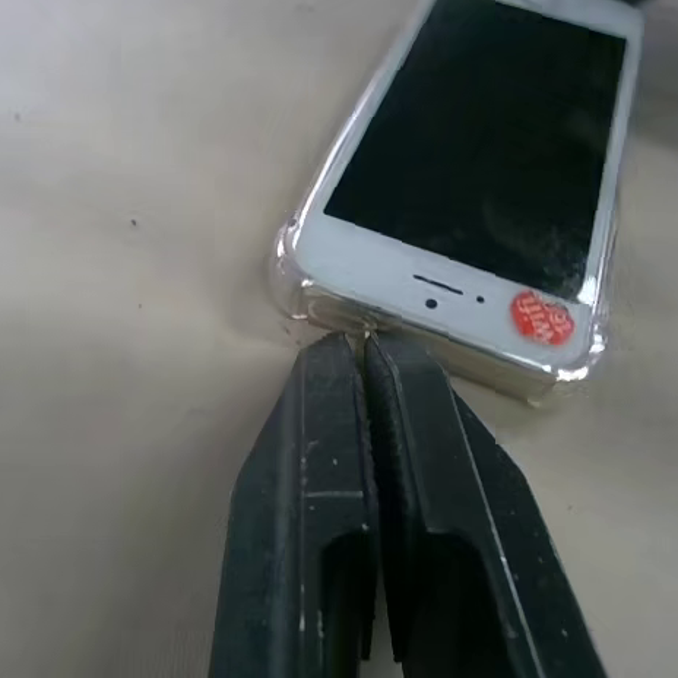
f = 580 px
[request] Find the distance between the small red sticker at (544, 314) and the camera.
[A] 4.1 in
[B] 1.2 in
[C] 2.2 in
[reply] [A] 4.1 in
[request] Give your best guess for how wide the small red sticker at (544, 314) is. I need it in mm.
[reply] 11 mm
